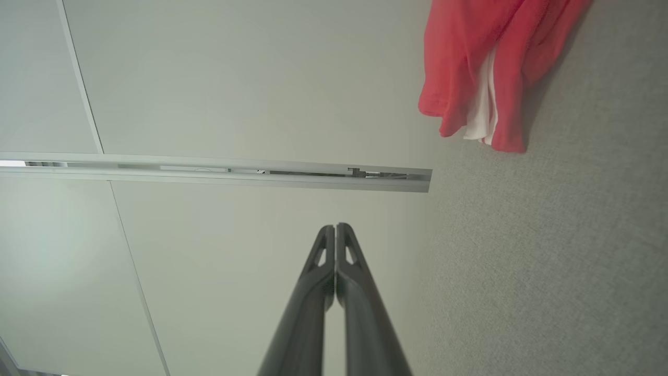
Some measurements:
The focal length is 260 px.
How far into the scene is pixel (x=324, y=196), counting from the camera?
Approximately 30.6 inches
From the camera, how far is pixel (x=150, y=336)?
Approximately 36.3 inches
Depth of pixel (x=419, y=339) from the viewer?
Approximately 15.3 inches
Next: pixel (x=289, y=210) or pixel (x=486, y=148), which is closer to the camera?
Pixel (x=486, y=148)
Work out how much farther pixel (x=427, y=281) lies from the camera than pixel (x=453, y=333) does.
Approximately 3.6 inches
